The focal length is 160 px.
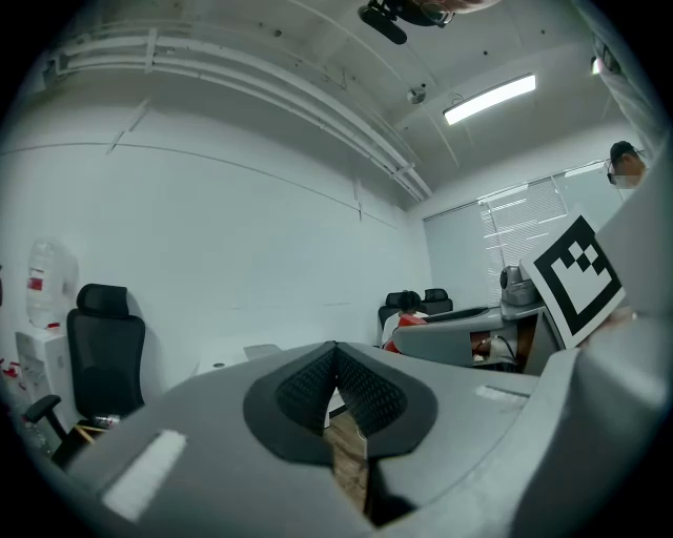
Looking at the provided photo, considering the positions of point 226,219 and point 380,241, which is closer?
point 226,219

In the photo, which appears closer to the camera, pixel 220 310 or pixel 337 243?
pixel 220 310

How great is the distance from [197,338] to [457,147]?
14.212ft

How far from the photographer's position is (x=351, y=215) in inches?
71.19

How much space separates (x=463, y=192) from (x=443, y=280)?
1527 millimetres

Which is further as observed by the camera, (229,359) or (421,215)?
(421,215)

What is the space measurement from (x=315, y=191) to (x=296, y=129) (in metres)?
0.914

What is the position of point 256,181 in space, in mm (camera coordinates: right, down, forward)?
(-662, -695, 1128)

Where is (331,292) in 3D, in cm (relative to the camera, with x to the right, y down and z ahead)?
(-4.7, 24.2, 141.4)

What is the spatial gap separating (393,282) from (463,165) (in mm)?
2483

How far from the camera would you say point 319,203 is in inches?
59.91

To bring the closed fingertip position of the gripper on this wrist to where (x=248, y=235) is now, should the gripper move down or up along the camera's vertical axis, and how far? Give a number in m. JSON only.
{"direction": "up", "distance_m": 0.267}

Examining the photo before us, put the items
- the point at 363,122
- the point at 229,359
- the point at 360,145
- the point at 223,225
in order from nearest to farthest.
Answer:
the point at 229,359 → the point at 223,225 → the point at 363,122 → the point at 360,145

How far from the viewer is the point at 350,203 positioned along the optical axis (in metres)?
1.846

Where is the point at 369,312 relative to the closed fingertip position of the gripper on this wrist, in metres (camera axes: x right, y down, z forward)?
(0.353, 0.465, 1.586)

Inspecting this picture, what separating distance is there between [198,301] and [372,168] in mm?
2959

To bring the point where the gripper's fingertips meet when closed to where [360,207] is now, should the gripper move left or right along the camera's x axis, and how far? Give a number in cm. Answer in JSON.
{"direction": "right", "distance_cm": 28.8}

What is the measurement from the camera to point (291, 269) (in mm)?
1207

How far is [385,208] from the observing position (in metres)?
2.419

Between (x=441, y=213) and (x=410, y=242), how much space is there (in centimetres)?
74.5

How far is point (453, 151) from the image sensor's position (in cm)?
219.7

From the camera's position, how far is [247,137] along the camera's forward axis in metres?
1.117

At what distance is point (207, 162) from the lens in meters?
0.877

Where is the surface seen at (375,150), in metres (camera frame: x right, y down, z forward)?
(0.472, -1.400, 1.650)

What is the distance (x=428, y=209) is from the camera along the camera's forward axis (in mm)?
2574

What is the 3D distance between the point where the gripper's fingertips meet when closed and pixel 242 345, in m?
1.077

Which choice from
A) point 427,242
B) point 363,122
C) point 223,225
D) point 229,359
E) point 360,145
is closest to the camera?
point 229,359
